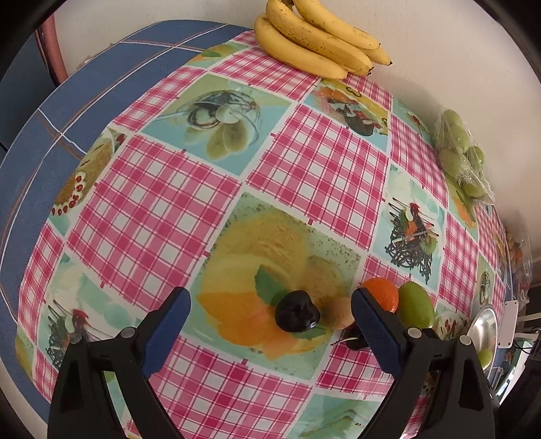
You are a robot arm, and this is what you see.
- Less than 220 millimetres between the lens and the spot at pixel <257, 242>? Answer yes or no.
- Yes
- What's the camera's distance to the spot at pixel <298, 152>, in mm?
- 184 millimetres or so.
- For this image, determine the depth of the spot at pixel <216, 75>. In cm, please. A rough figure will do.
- I'd estimate 20 centimetres.
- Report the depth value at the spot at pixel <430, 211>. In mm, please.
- Around 206 millimetres.
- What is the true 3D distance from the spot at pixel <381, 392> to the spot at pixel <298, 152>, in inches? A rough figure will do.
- Roughly 10 inches in a straight line.
